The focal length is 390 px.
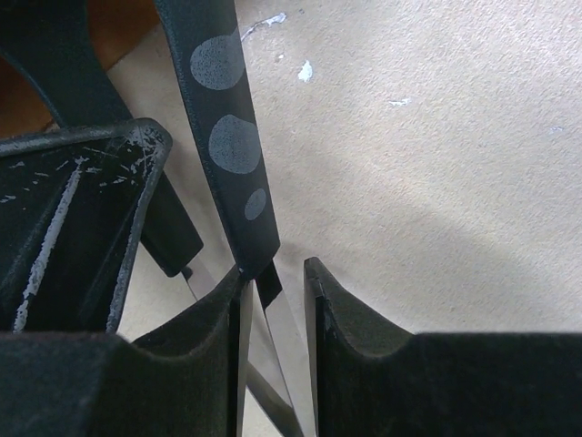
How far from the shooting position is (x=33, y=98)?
17.0cm

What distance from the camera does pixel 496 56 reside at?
0.136 m

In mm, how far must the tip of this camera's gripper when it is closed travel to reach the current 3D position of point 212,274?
48

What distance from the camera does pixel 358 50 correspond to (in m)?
0.143

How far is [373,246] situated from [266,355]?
74 mm

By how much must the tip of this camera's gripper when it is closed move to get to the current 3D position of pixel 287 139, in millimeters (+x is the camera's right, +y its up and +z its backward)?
(3, 49, -9)

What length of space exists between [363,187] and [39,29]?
0.387 feet

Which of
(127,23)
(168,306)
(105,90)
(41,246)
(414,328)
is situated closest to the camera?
(41,246)

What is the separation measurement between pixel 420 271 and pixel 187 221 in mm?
100

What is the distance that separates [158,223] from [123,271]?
4.4 centimetres

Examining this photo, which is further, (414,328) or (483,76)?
(414,328)

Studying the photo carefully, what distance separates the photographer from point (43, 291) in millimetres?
97

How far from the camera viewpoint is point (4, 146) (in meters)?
0.091

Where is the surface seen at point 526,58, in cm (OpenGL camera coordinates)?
(8.0, 5.4, -13.5)

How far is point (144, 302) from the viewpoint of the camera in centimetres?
19.6

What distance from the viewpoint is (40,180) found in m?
0.100

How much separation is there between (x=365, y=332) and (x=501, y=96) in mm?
108

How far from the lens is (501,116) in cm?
14.1

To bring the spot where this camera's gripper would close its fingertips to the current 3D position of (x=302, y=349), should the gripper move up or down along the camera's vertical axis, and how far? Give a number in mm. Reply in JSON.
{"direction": "down", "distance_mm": 45}

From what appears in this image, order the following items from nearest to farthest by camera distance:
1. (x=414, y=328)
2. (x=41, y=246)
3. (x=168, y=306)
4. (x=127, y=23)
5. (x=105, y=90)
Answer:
(x=41, y=246) < (x=105, y=90) < (x=127, y=23) < (x=414, y=328) < (x=168, y=306)

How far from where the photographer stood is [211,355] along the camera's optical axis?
0.066 metres

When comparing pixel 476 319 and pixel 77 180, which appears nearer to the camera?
pixel 77 180

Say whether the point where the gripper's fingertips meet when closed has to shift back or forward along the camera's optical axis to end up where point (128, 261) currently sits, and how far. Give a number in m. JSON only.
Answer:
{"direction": "back", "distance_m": 0.036}

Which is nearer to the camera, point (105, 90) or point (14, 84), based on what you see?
point (105, 90)

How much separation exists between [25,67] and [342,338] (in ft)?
0.356

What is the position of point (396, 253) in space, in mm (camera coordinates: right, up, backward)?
(44, -15, -164)

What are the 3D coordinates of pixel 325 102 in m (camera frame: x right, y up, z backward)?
(0.013, 0.044, -0.151)
